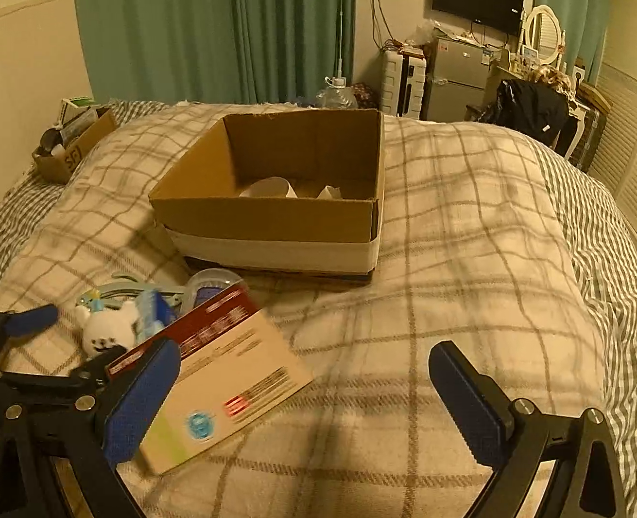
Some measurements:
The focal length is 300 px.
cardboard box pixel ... (277, 219)
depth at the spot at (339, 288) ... 29.4 centimeters.
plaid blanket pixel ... (476, 239)
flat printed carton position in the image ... (229, 380)
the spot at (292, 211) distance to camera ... 23.4 centimeters.
